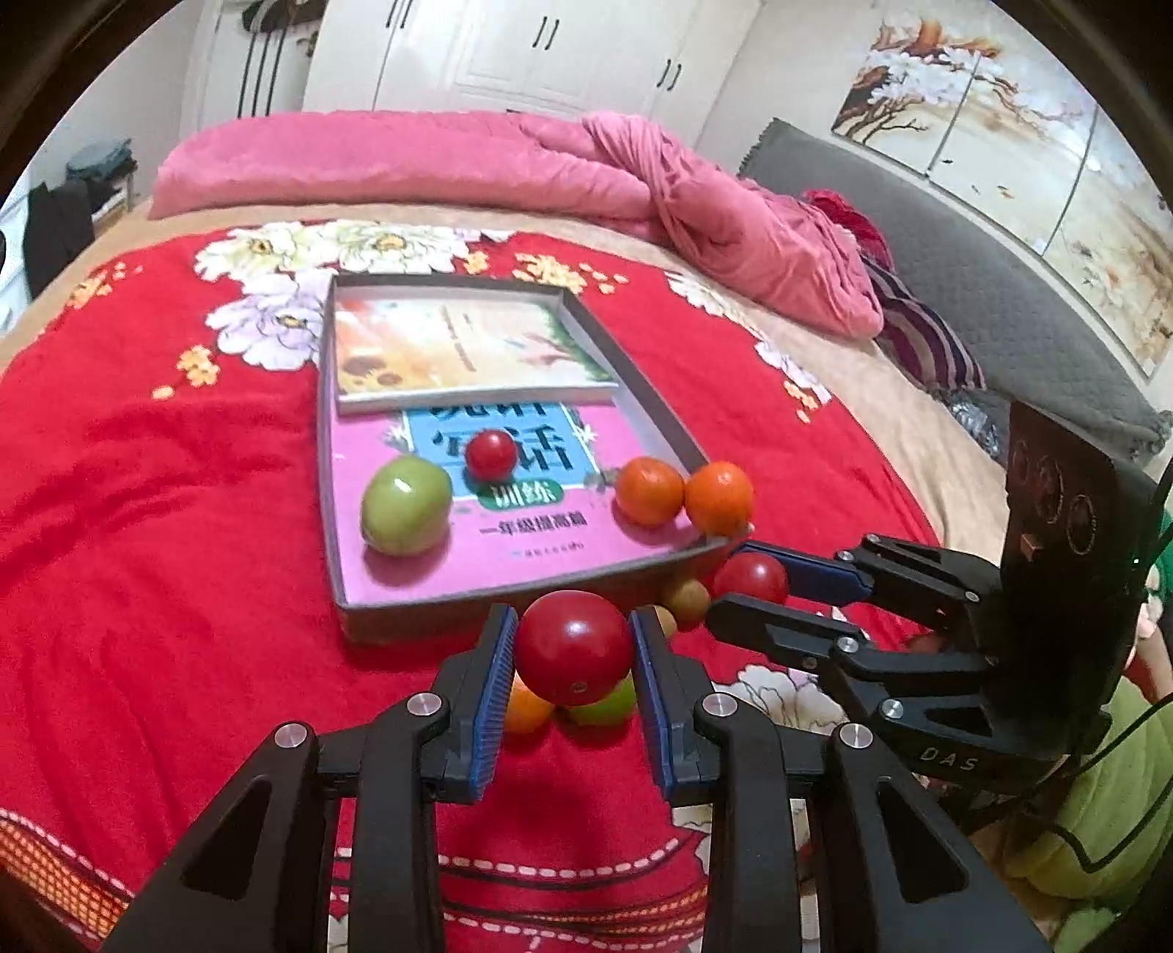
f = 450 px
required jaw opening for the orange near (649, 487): 4.0 centimetres.
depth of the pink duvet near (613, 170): 69.2 centimetres.
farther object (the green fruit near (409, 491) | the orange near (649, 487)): The orange.
